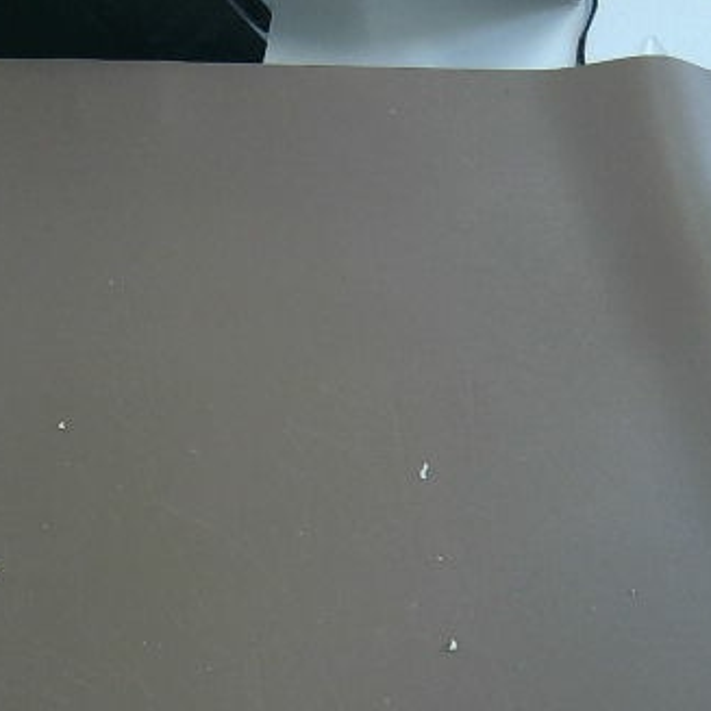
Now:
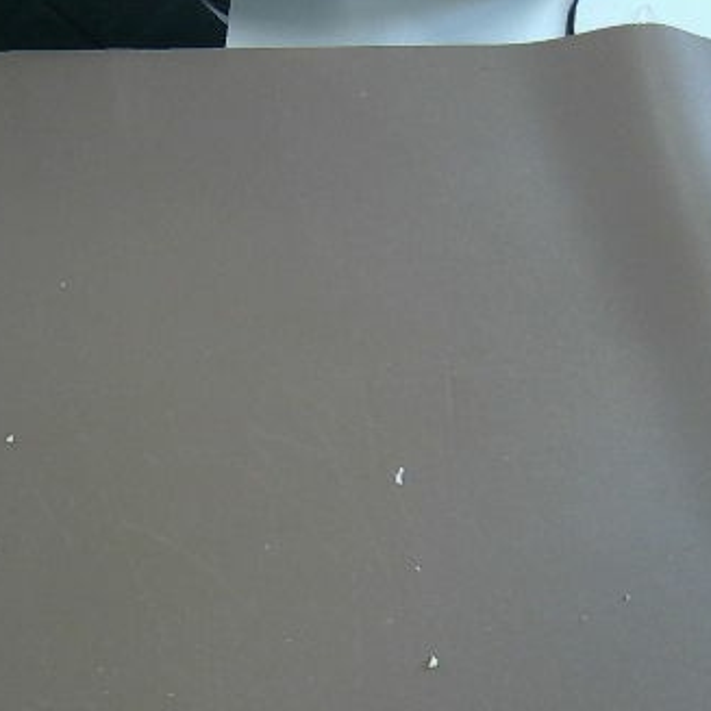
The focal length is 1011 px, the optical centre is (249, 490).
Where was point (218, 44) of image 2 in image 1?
[257, 59]
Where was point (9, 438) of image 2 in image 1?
[61, 424]
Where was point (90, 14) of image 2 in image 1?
[139, 27]
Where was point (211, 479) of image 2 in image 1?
[249, 469]
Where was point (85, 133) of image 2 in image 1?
[134, 140]
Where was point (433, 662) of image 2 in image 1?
[453, 645]
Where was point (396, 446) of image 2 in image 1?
[421, 444]
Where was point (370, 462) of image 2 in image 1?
[397, 458]
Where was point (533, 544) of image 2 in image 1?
[547, 539]
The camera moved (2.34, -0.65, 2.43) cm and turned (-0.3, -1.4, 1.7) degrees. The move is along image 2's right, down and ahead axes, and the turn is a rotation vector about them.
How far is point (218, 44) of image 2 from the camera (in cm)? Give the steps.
Match in image 1: (257, 59)
Lens distortion: small
With the camera's turn undone = (257, 59) rotated by (0.3, 1.4, -1.7) degrees = (269, 52)
Shift in x = 269 − 218 = 51 px
Pixels from centre = 269 − 249 = 20 px
Depth = (focal length × move right − pixels from centre × move ahead) / shift = (1011 × 2.34 − 20 × 2.43) / 51 = (2365.74 − 48.6) / 51 = 2317.14 / 51 = 45.4 cm
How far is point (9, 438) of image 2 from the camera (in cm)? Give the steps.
Match in image 1: (61, 424)
Lens distortion: small
With the camera's turn undone = (61, 424) rotated by (0.3, 1.4, -1.7) degrees = (84, 424)
Shift in x = 84 − 9 = 75 px
Pixels from centre = 84 − 249 = -165 px
Depth = (focal length × move right − pixels from centre × move ahead) / shift = (1011 × 2.34 − (-165) × 2.43) / 75 = (2365.74 − (-400.95)) / 75 = 2766.69 / 75 = 36.9 cm
